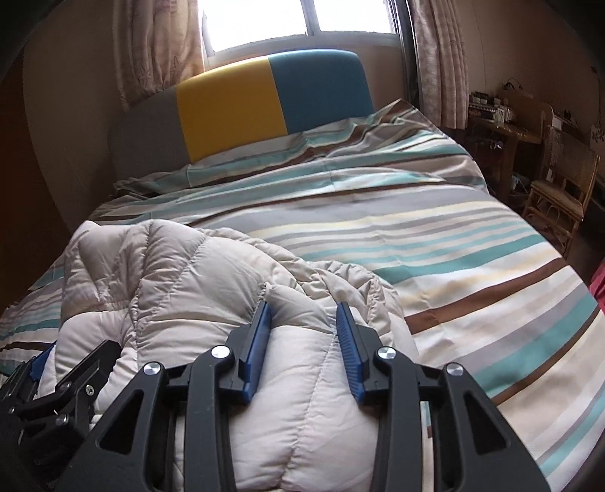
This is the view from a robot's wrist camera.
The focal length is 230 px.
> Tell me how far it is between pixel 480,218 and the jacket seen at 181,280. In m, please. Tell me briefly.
Looks like 0.330 m.
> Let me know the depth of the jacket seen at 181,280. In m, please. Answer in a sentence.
The camera is 0.120 m from the jacket seen at 181,280.
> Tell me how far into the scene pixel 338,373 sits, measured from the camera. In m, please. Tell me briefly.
Depth: 0.082 m.
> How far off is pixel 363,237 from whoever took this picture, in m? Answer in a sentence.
I'd estimate 0.247 m.
